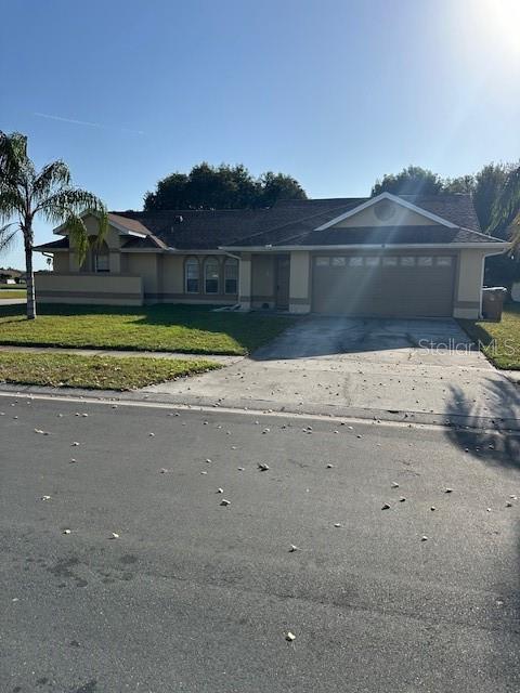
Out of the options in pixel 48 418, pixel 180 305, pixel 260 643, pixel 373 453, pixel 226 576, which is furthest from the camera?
pixel 180 305

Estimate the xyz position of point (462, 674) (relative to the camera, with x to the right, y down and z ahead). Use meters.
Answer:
(0.95, 1.53, 2.36)

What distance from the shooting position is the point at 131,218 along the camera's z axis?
94.0 feet

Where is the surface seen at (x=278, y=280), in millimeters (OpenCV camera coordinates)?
(833, -2879, 22172)

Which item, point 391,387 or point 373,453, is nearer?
point 373,453

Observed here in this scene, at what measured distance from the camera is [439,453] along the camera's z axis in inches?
217

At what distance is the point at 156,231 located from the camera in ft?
87.8

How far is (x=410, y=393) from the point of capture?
26.9 ft

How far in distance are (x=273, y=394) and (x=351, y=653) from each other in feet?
18.7

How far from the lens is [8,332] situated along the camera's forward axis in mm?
14047

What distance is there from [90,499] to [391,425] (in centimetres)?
395

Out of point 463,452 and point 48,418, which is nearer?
point 463,452

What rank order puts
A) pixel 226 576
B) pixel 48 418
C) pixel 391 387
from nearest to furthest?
pixel 226 576 < pixel 48 418 < pixel 391 387

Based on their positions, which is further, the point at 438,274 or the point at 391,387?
the point at 438,274

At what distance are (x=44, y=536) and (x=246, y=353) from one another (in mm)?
8377

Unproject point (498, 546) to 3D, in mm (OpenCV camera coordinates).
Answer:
(1663, 1391, 3514)

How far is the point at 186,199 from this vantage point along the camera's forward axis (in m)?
48.8

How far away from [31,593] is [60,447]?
8.81 ft

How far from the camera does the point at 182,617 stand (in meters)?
2.74

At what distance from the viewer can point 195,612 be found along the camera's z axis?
9.14 feet

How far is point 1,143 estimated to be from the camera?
16031 mm

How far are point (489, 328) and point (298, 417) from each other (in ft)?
37.8

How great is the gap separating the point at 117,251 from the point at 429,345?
16.4 meters
